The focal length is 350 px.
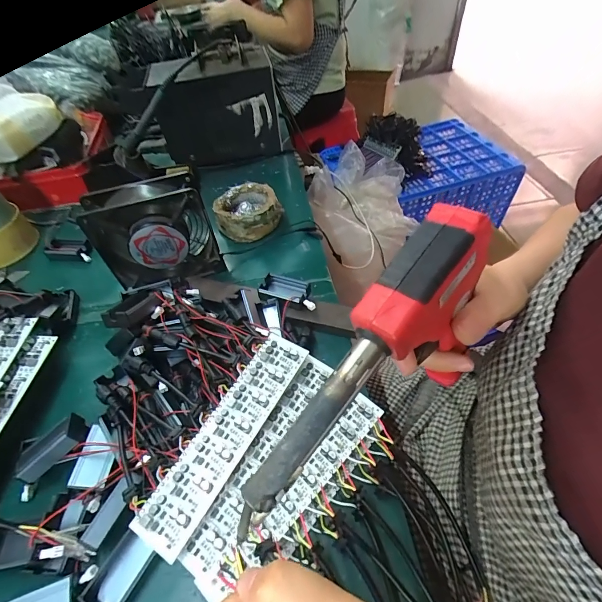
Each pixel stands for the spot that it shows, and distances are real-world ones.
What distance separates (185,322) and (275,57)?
111.4 centimetres

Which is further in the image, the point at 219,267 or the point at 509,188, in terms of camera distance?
the point at 509,188

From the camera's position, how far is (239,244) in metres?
0.469

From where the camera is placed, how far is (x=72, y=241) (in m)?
0.472

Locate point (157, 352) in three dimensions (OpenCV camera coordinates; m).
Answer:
(-0.137, 0.049, 0.329)

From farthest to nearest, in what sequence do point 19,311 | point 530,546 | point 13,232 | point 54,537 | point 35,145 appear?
point 35,145
point 13,232
point 19,311
point 54,537
point 530,546

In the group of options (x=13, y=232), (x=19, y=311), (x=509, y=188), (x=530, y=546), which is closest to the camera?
(x=530, y=546)

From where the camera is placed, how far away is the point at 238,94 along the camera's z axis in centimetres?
50.6

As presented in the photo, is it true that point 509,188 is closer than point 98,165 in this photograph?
No

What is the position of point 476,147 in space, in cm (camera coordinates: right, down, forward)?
(61.8, -54.0, 121.7)

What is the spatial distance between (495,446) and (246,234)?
14.41 inches

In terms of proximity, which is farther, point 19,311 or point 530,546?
point 19,311

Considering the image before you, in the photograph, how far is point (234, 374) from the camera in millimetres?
296

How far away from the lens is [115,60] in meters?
0.700

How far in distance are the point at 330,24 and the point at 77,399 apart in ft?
4.139

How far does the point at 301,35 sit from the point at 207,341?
114.7 centimetres

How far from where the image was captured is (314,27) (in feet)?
3.665

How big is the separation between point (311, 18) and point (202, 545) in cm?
139.9

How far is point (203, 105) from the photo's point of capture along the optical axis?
504mm

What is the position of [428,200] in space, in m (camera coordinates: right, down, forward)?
(0.402, -0.318, 1.089)

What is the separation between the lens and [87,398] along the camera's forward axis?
1.115 ft

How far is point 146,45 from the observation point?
27.53 inches

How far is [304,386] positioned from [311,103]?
1.167 metres
